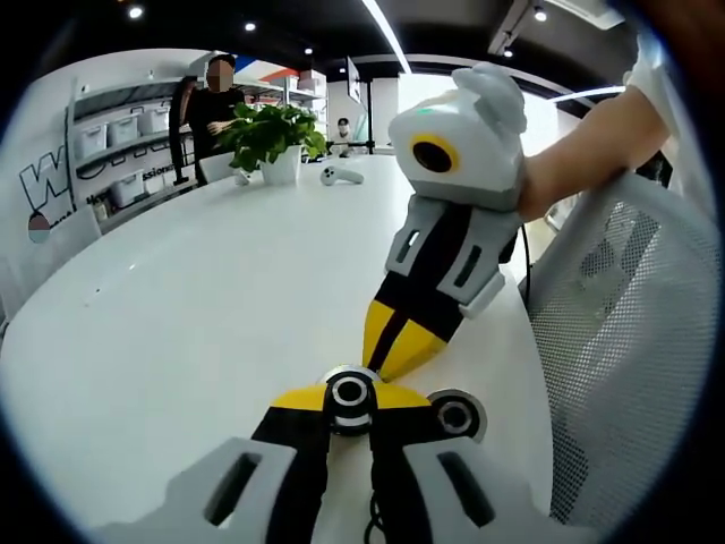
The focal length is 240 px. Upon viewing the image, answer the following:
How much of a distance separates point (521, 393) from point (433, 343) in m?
0.090

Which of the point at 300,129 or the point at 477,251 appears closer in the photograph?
the point at 477,251

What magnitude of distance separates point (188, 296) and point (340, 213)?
0.298 meters

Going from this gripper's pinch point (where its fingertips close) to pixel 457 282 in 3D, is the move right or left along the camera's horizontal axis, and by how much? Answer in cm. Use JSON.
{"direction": "right", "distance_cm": 5.2}

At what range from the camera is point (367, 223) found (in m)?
0.388

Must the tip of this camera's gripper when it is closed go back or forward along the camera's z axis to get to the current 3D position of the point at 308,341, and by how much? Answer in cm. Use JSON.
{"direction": "forward", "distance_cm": 6.3}

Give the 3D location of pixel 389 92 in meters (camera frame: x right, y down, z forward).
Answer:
(0.720, -4.282, 4.341)

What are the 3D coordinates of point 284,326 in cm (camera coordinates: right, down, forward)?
(-6.1, 4.2, 19.1)

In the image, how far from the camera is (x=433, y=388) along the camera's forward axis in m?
0.142

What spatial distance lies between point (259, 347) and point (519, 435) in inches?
7.80

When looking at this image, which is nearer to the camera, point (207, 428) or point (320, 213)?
point (207, 428)

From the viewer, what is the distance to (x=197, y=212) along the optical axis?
0.523 meters

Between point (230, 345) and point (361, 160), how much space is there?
4.411ft

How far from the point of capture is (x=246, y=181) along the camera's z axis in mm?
788

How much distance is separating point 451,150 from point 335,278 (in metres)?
0.182

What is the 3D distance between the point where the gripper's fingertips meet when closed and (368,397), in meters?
0.007

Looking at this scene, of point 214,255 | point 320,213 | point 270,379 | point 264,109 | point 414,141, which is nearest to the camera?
point 414,141

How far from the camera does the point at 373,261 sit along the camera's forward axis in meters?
0.282

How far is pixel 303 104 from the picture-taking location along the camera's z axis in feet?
11.980

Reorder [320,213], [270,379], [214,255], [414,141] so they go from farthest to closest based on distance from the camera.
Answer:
[320,213] → [214,255] → [270,379] → [414,141]

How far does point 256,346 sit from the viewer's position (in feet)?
0.563

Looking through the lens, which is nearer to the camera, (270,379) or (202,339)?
(270,379)

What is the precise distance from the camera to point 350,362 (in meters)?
0.162

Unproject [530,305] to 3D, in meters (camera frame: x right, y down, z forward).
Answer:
(0.190, 0.032, 0.213)

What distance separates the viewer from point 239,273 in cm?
26.1

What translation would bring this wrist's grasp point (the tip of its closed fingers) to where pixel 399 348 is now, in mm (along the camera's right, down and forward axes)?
(20, -17, 17)

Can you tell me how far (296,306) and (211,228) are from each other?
1.071 ft
